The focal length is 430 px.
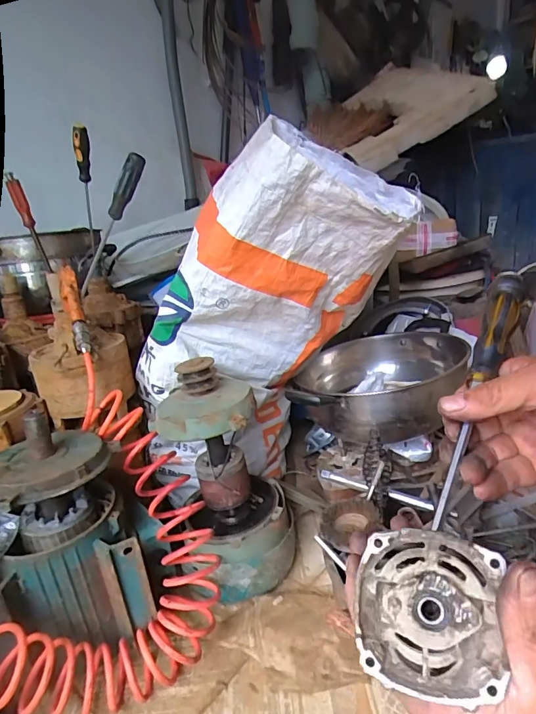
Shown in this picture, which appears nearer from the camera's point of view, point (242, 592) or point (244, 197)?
point (244, 197)

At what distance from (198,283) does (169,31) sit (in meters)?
1.37

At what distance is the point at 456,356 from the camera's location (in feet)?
2.81

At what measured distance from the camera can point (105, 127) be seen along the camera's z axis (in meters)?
1.42

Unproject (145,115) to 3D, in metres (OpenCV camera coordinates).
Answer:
(-0.411, -0.809, 1.453)

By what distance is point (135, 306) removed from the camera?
1.06 meters

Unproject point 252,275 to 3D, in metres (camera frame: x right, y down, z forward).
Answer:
(-0.020, -0.108, 0.575)

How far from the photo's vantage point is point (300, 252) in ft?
1.91

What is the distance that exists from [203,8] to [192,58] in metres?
0.19

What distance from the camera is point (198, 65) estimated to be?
168.7cm

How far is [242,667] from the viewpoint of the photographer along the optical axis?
1.873ft

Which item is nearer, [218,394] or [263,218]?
[263,218]

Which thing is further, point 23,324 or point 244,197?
point 23,324

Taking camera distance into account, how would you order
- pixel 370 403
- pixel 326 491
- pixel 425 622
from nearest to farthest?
pixel 425 622
pixel 370 403
pixel 326 491

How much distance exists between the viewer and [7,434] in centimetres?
61.6

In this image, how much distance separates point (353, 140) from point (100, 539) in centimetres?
192.4

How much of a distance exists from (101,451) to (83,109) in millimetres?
1249

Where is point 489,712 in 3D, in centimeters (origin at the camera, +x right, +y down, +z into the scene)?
(10.4, 16.6, 20.3)

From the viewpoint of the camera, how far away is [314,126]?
2.08 metres

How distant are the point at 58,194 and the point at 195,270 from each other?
1271 millimetres

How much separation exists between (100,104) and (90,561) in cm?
137.2

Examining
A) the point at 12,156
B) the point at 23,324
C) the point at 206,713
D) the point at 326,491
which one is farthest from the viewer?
the point at 12,156

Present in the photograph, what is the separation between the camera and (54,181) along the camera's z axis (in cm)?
152.7
